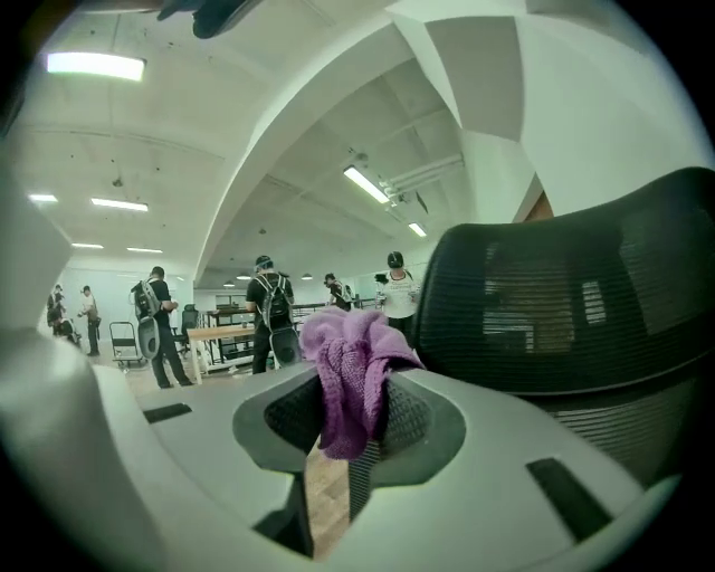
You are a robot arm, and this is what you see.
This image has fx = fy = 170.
What's the camera's distance to the point at (494, 172)? Round it. Answer: ~3ft
Next, the distance between the point at (415, 174) and the cloth at (351, 380). Round it. Answer: ~10ft
Depth estimate for the point at (366, 174), please. Round it. Answer: ~8ft
Camera-to-point at (415, 174) range? Round it. Answer: ~8ft
How far is the point at (440, 165) away from the point at (365, 139)? Round it. Answer: ~4ft
Measure the straight-line distance from the point at (468, 159) to the point at (366, 174). Round it. Answer: ~5ft
How far away does the point at (370, 143) sit from the point where this was shot? Round it. Answer: ~7ft
The point at (440, 165) is how far from the camera? Round it. Answer: ~7ft
